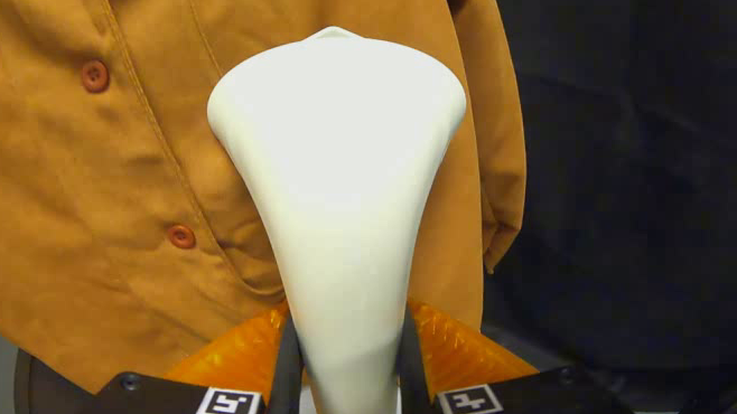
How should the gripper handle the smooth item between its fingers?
Keep a firm but gentle grip on its narrow end so it doesn't slip or tip.

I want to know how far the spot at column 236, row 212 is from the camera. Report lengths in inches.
I'd say 6.7 inches.

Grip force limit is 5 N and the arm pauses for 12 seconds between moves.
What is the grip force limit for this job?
5 N

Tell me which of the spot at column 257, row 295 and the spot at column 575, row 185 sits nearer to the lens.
It's the spot at column 257, row 295.

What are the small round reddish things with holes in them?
Buttons

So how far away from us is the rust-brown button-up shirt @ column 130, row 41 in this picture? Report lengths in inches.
Around 4.8 inches.

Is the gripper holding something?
Yes, it is.

